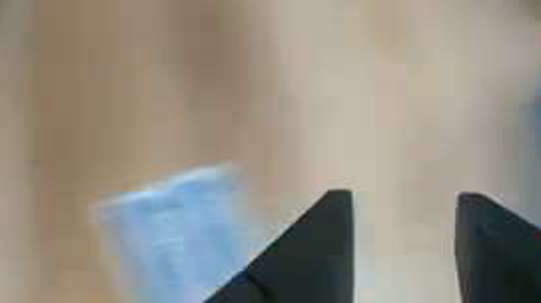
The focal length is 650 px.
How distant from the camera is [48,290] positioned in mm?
191

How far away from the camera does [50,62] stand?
0.21 metres

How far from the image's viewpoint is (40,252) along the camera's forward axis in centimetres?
19.4

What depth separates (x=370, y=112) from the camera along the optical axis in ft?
0.71

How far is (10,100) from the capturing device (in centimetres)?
20.1

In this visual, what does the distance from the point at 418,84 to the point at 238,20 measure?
66 mm

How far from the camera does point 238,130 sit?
0.681ft

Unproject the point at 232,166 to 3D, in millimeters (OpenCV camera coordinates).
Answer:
(-11, 4, 204)

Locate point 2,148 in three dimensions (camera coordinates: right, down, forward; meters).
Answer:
(-0.076, -0.001, 0.196)

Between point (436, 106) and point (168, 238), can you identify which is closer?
point (168, 238)

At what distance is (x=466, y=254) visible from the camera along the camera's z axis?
0.317 ft

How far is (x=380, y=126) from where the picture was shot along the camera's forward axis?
21.5 cm

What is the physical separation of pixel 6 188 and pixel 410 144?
0.411 feet

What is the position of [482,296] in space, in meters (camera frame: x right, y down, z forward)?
(0.030, 0.020, 0.090)

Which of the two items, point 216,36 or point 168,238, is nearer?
point 168,238

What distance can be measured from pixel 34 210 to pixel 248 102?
0.231ft

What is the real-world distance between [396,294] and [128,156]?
0.301ft

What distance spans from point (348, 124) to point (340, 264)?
0.14 metres

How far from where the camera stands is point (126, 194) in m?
0.20

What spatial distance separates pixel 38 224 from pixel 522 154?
15.7cm
